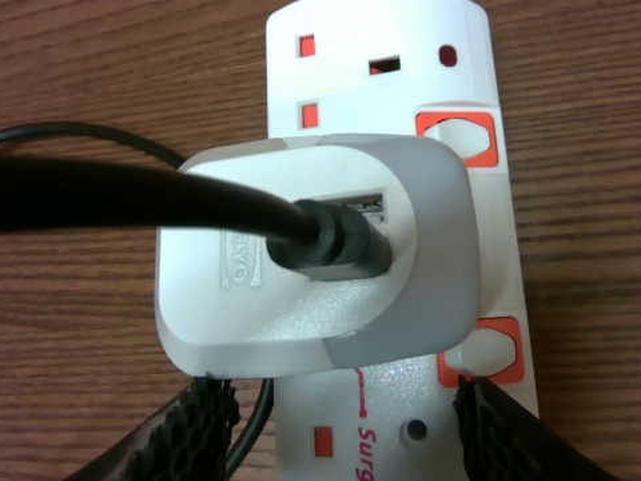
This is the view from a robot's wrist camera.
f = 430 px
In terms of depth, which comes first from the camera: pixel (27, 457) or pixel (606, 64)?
pixel (606, 64)

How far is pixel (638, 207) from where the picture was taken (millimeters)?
118 mm

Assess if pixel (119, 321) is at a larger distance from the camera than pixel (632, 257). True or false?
true

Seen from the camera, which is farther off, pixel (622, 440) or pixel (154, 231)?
pixel (154, 231)

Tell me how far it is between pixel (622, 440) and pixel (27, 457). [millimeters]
193 mm

